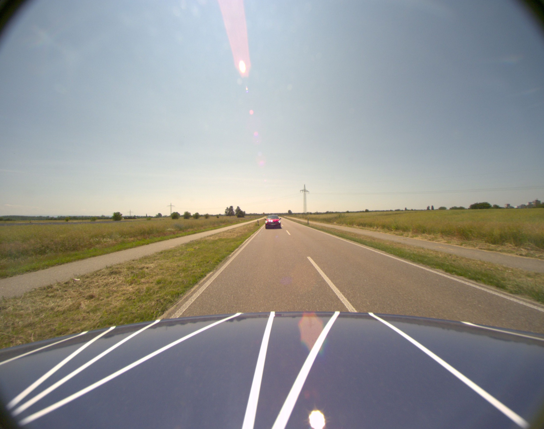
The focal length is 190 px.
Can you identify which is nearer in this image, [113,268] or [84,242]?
[113,268]

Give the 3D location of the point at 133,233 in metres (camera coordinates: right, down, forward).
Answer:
(-10.66, 1.29, 14.62)

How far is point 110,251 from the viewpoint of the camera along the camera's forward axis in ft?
34.7

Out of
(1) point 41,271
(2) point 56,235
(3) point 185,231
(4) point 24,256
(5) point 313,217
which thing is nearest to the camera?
(1) point 41,271

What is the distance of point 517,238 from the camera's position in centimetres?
911

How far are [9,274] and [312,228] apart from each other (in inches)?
837

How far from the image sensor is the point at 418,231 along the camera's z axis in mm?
15207

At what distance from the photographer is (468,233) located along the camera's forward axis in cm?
1162

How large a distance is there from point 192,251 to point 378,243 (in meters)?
10.7

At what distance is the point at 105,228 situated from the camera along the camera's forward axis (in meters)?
14.8

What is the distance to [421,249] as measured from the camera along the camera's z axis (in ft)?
32.9

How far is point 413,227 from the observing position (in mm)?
15982

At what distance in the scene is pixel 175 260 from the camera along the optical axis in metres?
8.12

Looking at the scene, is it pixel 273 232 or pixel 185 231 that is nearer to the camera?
pixel 273 232

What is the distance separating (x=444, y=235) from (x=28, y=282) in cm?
2086

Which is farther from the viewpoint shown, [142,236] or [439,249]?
[142,236]

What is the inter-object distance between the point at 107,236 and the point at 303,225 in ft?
69.5

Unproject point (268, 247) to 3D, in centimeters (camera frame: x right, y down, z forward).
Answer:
(-22, 159, 974)

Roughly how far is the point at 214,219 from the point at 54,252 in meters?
29.5

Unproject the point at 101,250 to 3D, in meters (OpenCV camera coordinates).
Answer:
(-9.82, 1.96, 10.95)

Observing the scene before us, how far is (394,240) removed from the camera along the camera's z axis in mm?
13292

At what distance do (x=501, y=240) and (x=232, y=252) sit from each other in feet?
48.8

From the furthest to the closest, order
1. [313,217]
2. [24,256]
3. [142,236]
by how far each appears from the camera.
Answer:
[313,217] > [142,236] > [24,256]
